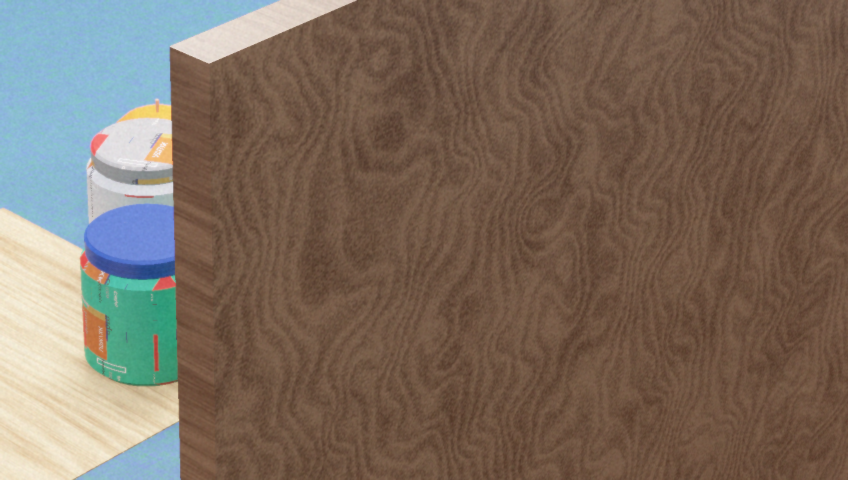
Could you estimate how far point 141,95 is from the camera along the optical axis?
200.4cm

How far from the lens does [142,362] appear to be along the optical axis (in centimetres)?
159.5

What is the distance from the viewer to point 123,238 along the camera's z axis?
1.587m

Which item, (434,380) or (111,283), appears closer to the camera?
(434,380)

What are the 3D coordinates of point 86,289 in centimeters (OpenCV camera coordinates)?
(-22.9, 3.4, 159.1)

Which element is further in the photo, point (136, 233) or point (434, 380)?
point (136, 233)

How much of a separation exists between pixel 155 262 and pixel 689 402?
488 millimetres

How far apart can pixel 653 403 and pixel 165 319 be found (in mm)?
507

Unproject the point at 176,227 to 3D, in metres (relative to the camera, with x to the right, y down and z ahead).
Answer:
(-0.092, -0.005, 0.867)

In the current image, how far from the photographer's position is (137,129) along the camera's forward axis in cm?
171.4

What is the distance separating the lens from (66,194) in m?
1.848

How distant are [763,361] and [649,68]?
9.97 inches

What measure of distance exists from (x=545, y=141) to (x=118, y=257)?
617 millimetres

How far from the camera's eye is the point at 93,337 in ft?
5.261

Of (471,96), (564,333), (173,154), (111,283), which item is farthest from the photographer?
(111,283)

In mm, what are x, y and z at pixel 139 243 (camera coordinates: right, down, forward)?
(-192, 2, 1581)

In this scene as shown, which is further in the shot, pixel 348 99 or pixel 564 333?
pixel 564 333

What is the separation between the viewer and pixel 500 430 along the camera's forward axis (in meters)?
1.061

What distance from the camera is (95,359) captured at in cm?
161.1

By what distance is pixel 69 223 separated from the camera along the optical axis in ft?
5.932

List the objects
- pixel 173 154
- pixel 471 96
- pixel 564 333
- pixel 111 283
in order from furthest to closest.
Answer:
pixel 111 283 → pixel 564 333 → pixel 471 96 → pixel 173 154

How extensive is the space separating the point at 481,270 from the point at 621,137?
0.330ft

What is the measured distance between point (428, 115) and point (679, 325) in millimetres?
273
